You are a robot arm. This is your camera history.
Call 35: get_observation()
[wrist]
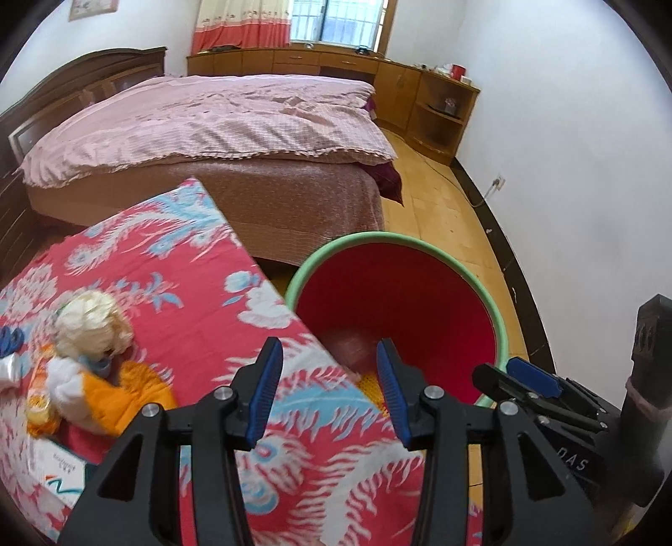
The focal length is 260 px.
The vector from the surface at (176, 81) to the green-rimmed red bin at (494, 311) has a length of 2.605 m.
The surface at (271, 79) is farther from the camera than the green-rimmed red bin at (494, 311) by 1.086 m.
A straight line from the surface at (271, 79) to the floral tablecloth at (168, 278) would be 1.777 m long.
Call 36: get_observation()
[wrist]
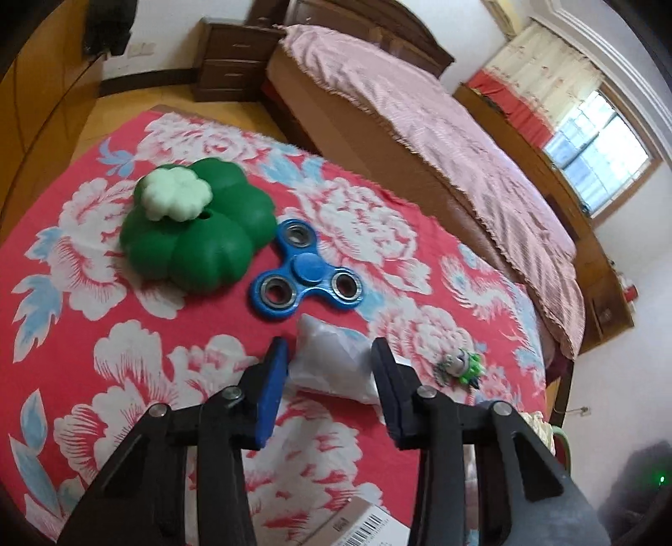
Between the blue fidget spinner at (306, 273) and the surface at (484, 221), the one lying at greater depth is the surface at (484, 221).
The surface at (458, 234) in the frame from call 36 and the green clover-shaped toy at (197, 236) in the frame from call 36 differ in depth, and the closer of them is the green clover-shaped toy at (197, 236) in the frame from call 36.
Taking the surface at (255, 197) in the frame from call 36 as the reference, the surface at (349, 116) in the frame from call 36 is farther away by 0.663 m.
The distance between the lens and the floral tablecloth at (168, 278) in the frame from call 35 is 0.210 m.
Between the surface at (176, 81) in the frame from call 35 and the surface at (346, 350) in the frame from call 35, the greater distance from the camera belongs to the surface at (176, 81) in the frame from call 35.
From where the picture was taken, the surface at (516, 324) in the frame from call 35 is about 0.952 m away.
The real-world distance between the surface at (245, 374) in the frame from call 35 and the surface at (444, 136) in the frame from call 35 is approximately 2.567 m.
